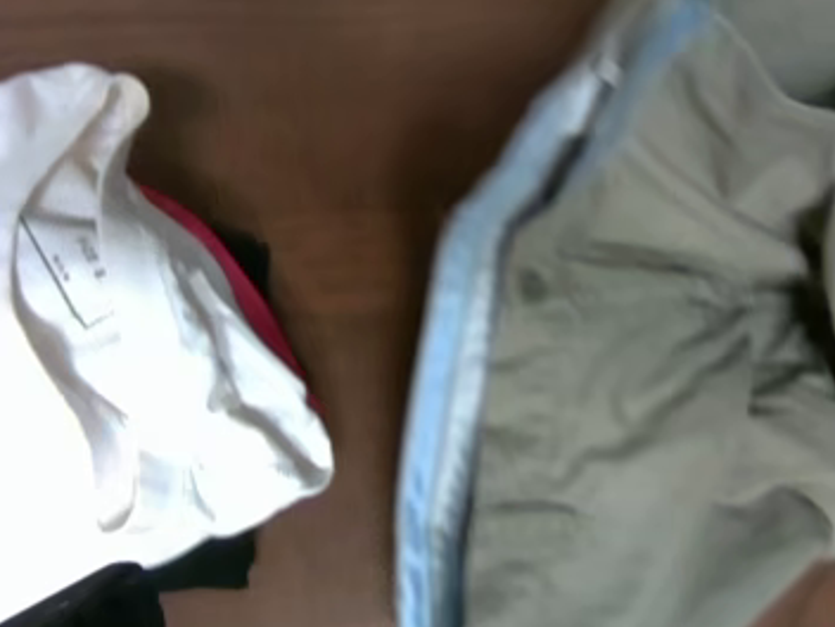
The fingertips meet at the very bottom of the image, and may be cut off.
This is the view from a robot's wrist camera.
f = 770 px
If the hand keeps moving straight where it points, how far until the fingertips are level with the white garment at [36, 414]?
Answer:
Approx. 16.4 centimetres.
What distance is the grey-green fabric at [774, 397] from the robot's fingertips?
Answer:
Approx. 36.4 centimetres.
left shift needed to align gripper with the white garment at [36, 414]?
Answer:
Yep.
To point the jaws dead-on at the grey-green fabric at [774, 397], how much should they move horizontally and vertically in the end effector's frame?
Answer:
Right: 14.0 centimetres, down: 15.3 centimetres.
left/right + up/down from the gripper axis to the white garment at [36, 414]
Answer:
Left: 17.6 centimetres, down: 7.8 centimetres.
